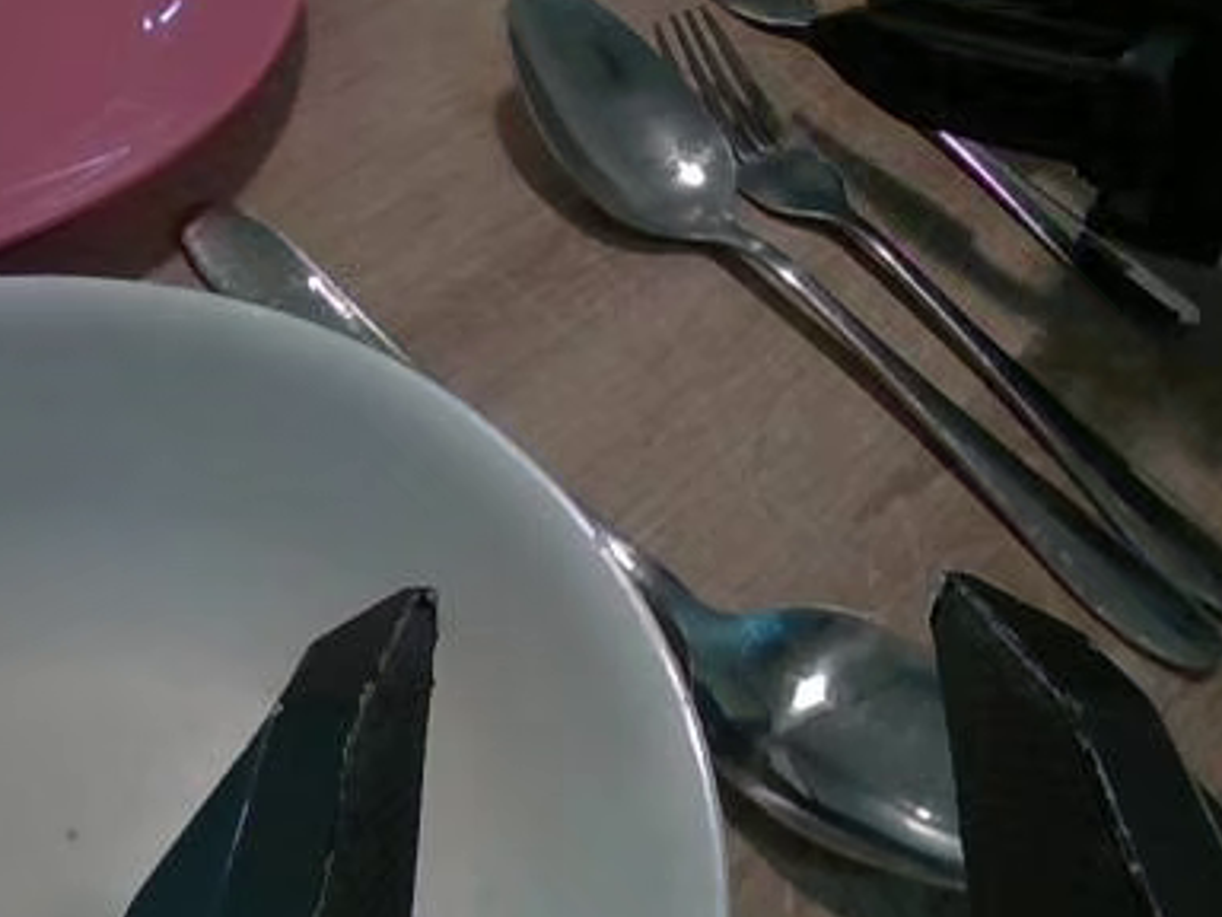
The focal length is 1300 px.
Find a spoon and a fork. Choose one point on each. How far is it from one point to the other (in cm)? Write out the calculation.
Spoon: at (622, 125), depth ≈ 27.7 cm
Fork: at (787, 173), depth ≈ 29.4 cm
Difference across the image ≈ 3.9 cm
Depth difference = 29.4 − 27.7 = 1.7 cm
Total distance = √(difference across the image² + depth difference²) = √(3.9² + 1.7²) = 4.3 cm
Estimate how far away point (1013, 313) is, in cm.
28.7
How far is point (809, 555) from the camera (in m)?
0.241
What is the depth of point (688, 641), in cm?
21.1
